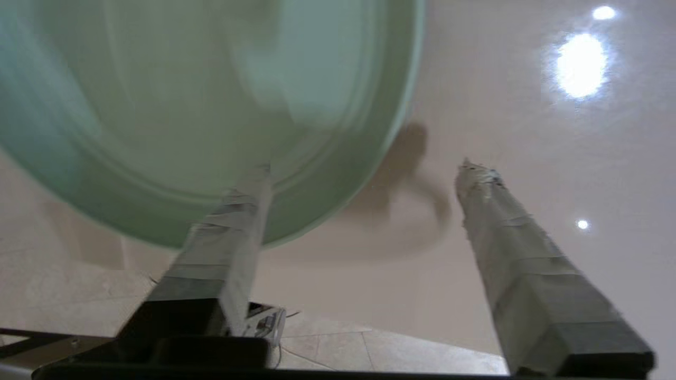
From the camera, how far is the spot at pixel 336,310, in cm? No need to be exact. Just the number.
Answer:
20
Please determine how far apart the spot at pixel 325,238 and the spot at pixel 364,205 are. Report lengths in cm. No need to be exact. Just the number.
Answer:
3
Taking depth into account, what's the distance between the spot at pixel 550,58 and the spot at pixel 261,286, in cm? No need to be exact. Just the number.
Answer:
18
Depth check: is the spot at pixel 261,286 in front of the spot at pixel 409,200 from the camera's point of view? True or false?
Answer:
false
